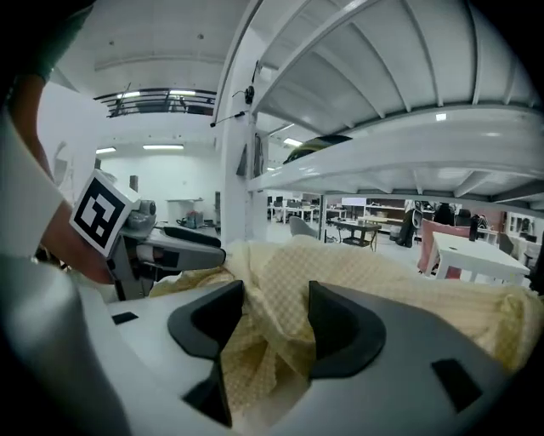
Q1. How far does the camera sit from the spot at column 331, row 131 in m? Tell me briefly.
A1. About 0.74 metres.

Q2. Need depth of the spot at column 186, row 195 from the camera. Measure in m. Tell me briefly.
A2. About 3.44 metres.

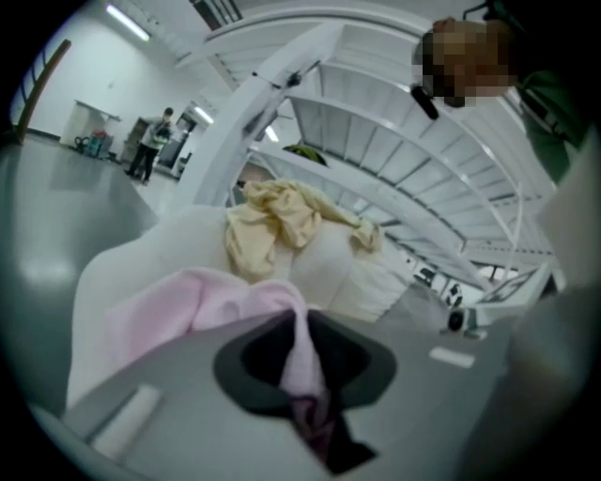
Q3. How far does the camera sit from the spot at column 291, row 252 in m? Tell me briefly.
A3. About 0.43 metres.

Q4. Need depth of the spot at column 355, row 293 from the camera. Measure in m. Tell me briefly.
A4. About 0.40 metres.

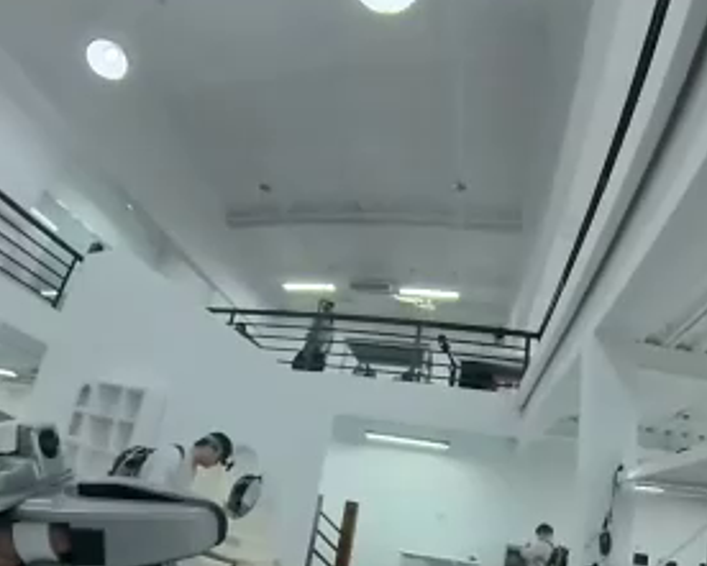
Q5. How far does the camera sit from the spot at column 659, row 472 in m? Tell me briefly.
A5. About 1.05 metres.

Q6. Need depth of the spot at column 662, row 382 from the camera. Measure in m. Tell me briefly.
A6. About 2.33 metres.

